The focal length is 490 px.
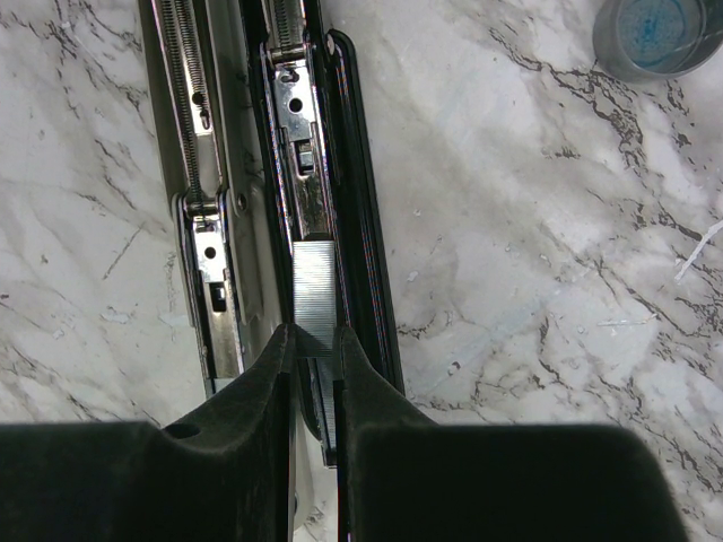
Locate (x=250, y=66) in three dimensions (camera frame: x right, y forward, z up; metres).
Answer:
(-0.034, 0.146, 0.062)

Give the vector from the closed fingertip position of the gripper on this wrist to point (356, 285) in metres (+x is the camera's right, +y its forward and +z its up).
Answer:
(0.010, 0.024, 0.015)

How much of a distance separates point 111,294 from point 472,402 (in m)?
0.154

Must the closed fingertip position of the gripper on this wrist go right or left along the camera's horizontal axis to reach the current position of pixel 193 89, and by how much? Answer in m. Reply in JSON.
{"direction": "left", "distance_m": 0.041}

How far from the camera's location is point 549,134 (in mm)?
169

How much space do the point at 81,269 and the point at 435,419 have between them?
0.158 m

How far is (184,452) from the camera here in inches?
1.62

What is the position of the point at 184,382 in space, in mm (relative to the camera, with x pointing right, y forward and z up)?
(-76, 206, -48)

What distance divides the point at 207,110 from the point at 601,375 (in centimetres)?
17.0

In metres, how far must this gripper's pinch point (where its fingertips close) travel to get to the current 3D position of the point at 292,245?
0.031

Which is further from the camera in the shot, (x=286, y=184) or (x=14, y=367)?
(x=14, y=367)

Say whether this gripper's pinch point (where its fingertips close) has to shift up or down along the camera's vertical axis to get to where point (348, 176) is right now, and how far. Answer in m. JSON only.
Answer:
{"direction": "up", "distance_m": 0.051}

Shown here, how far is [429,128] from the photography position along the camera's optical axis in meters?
0.172

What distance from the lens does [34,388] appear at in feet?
0.705

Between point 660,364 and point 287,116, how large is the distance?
6.30 inches

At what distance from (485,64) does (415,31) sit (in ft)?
0.085

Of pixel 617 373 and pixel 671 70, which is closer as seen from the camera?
pixel 671 70

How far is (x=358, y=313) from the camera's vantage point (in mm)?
174

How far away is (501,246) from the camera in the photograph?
7.07 inches

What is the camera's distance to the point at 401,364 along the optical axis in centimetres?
19.4

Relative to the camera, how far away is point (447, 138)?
172 mm

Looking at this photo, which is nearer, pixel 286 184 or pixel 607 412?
pixel 286 184

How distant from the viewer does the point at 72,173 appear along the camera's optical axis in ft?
0.616

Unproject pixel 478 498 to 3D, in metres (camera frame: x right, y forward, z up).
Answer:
(0.007, 0.031, -0.014)

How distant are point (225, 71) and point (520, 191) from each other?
0.106 m

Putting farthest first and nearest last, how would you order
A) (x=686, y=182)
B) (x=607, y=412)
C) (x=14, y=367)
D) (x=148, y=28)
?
(x=14, y=367) > (x=607, y=412) > (x=686, y=182) > (x=148, y=28)

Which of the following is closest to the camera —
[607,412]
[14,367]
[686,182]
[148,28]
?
[148,28]
